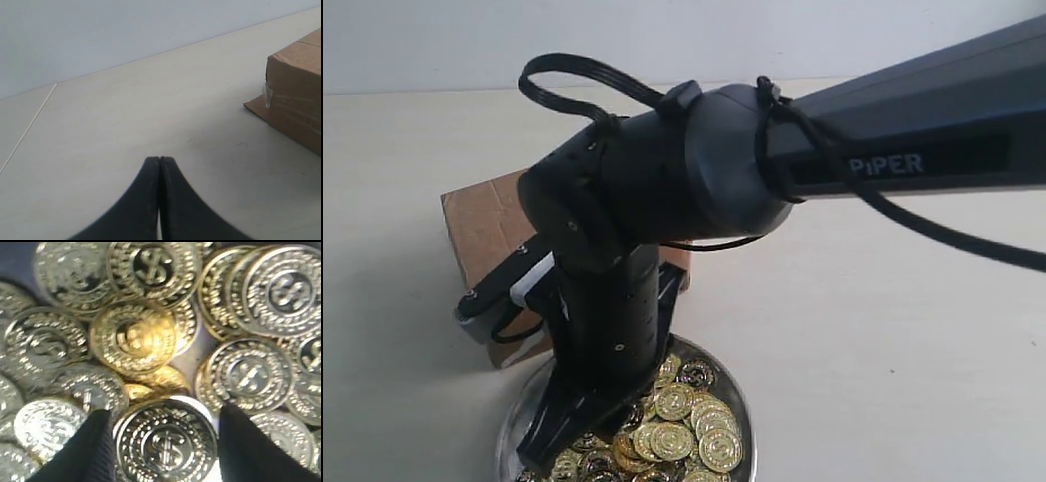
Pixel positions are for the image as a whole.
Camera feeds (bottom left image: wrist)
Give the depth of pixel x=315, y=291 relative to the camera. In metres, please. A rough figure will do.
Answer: 0.13 metres
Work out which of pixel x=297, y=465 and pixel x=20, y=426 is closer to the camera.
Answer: Pixel x=297, y=465
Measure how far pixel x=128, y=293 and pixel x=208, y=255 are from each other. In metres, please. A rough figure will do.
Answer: 0.03 metres
